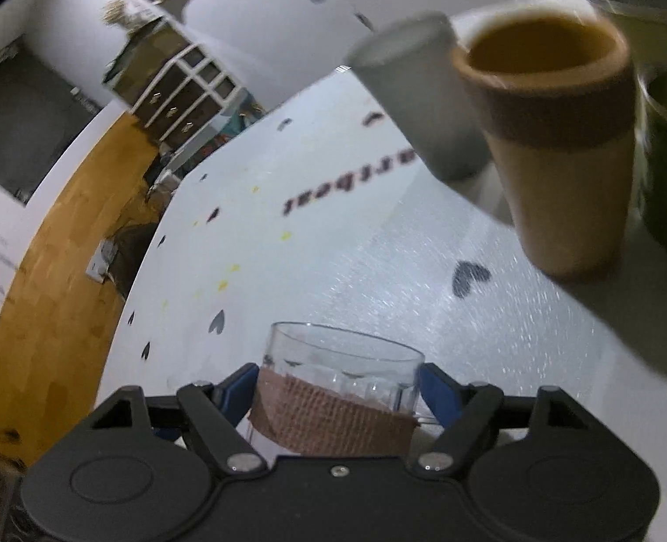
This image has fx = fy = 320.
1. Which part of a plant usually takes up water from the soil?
The roots
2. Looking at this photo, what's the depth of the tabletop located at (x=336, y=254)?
10.2 in
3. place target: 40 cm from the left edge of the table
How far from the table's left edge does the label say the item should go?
The label says it should go 40 cm from the left edge.
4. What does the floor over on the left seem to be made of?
The floor seems to be made of wood.
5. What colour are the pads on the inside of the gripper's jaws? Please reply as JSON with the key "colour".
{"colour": "blue"}
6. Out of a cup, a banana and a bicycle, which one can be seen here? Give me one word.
Cup
